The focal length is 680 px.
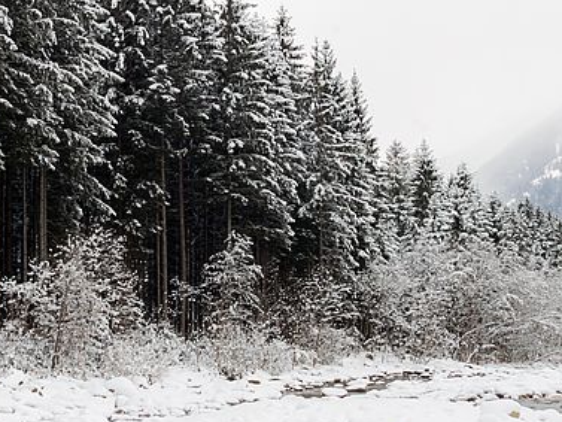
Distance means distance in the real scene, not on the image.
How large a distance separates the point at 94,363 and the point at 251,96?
1314 centimetres

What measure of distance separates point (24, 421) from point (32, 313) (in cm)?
571

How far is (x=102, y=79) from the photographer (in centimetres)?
1956

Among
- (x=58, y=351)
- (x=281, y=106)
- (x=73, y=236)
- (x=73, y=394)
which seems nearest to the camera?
(x=73, y=394)

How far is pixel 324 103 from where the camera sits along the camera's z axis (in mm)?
31988

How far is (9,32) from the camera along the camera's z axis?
55.8ft

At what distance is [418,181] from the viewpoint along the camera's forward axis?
53247mm

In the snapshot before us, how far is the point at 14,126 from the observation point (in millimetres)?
17009

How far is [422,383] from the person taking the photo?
18.3 metres

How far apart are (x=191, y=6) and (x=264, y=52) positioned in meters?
3.51

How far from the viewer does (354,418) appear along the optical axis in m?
9.23

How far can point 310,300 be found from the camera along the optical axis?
24.2 m

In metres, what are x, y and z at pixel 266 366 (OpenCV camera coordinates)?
(-0.51, 4.40, 19.61)

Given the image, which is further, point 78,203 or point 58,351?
point 78,203

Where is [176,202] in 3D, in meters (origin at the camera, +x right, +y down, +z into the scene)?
(-4.18, -0.37, 26.41)

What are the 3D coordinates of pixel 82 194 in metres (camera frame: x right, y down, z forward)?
(-6.10, -0.51, 20.12)

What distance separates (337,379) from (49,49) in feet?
40.5

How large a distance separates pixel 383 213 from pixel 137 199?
1976cm

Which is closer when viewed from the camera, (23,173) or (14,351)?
(14,351)

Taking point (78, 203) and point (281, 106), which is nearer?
point (78, 203)

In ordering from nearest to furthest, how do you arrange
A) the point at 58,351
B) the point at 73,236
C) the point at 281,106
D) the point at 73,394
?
the point at 73,394
the point at 58,351
the point at 73,236
the point at 281,106

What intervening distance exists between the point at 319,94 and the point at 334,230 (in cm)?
700

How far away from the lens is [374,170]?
3948 cm
